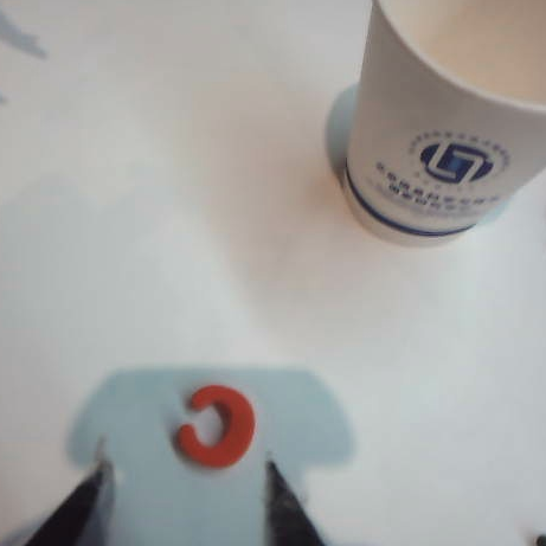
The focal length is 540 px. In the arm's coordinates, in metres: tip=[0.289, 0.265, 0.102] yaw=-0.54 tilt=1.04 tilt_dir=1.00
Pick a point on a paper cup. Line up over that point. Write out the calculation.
Paper cup: pixel (467, 109)
Where the gripper would land: (192, 501)
Gap right in the image ~ 0.060 m
Gap up in the image ~ 0.078 m
Image right, in the arm's axes = (cos(yaw), sin(yaw)) = (cos(-0.54), sin(-0.54)) = (0.858, -0.514)
Image up, in the arm's axes = (-sin(yaw), cos(yaw)) = (0.514, 0.858)
Move = gap right * image right + gap up * image up = 0.060 * (0.858, -0.514) + 0.078 * (0.514, 0.858) = (0.092, 0.036) m
New position = tip + move = (0.289, 0.265) + (0.092, 0.036) = (0.381, 0.301) m
Distance to move = sqrt(0.092**2 + 0.036**2) = 0.099 m
Lined up already (within 0.02 m)? 0.099 >= 0.02, so no
